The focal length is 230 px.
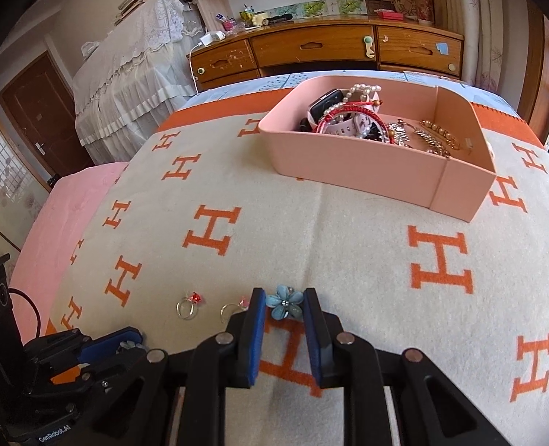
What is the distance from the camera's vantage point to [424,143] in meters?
0.167

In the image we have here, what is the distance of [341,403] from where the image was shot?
0.087m

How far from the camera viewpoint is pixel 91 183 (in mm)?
705

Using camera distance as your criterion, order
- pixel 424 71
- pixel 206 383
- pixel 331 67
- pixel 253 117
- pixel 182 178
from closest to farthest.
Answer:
pixel 206 383 < pixel 182 178 < pixel 253 117 < pixel 424 71 < pixel 331 67

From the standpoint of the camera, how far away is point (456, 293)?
0.099 metres

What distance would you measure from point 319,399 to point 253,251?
0.105 m

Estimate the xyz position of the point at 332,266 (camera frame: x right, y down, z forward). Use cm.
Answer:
(3.6, 2.7, 13.5)

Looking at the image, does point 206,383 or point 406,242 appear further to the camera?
point 406,242

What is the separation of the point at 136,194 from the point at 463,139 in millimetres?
368

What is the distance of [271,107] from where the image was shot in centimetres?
28.6

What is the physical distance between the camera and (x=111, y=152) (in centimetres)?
139.5

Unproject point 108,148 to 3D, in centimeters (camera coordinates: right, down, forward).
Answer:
(-130.6, -60.0, 136.9)

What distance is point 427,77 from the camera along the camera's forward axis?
10.63 inches

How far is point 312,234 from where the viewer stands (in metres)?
0.153

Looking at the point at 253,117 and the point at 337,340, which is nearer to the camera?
the point at 337,340

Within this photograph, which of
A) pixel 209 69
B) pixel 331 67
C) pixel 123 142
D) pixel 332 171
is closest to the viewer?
pixel 332 171

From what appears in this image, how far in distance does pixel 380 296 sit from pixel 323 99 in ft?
0.589

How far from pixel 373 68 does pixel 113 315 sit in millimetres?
1002

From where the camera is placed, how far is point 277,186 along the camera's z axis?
189mm

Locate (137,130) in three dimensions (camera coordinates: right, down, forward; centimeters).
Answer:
(-89.1, -60.9, 119.6)

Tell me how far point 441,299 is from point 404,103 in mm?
198

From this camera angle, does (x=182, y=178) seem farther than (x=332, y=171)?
Yes

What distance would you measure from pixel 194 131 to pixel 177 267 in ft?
0.743
